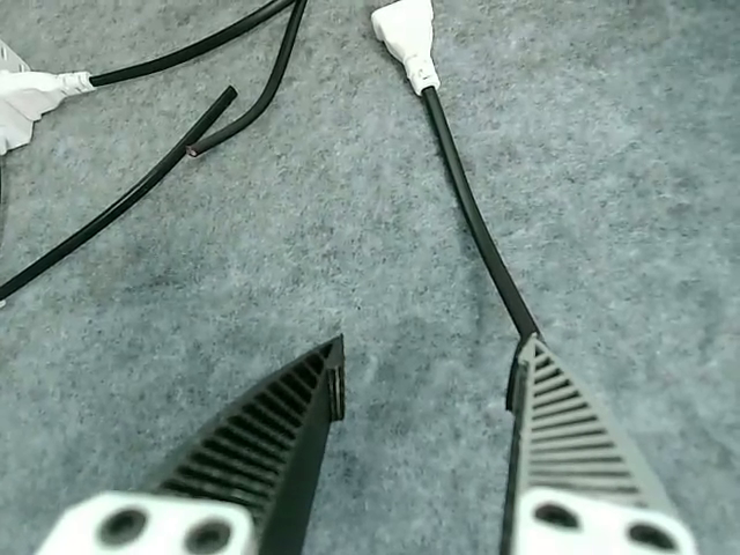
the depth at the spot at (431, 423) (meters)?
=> 0.158 m from the camera.
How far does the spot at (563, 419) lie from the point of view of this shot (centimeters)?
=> Estimated at 9.6 cm.
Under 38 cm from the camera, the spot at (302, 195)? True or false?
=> True.
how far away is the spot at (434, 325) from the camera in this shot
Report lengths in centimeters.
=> The depth is 16.8 cm.
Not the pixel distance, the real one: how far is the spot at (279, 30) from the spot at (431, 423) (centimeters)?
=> The distance is about 18.1 cm.
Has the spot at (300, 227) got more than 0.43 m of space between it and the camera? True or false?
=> False.
